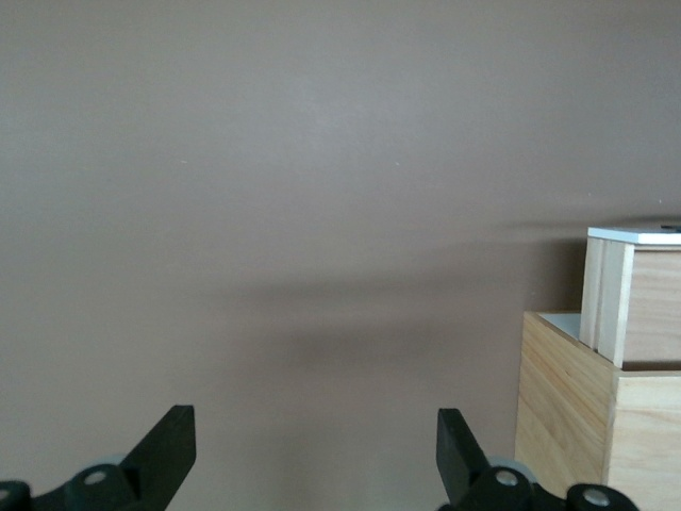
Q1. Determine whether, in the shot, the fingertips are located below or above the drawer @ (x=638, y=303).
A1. Below.

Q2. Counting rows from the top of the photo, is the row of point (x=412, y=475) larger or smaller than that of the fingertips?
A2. Larger.

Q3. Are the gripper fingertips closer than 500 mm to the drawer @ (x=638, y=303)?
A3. Yes.

